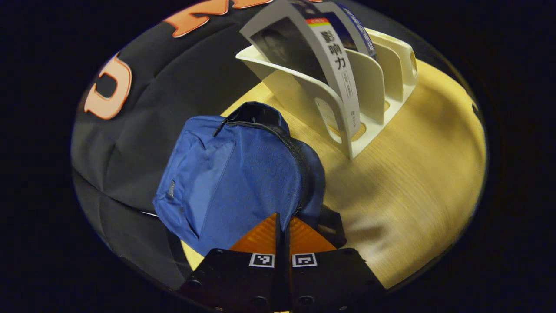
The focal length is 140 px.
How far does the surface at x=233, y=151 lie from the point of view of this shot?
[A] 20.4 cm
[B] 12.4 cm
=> [A]
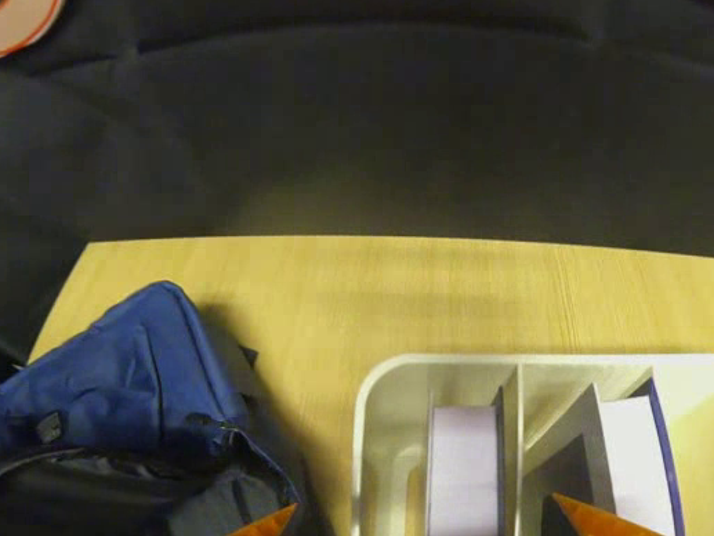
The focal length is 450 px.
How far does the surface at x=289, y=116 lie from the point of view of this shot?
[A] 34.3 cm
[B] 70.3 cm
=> [A]
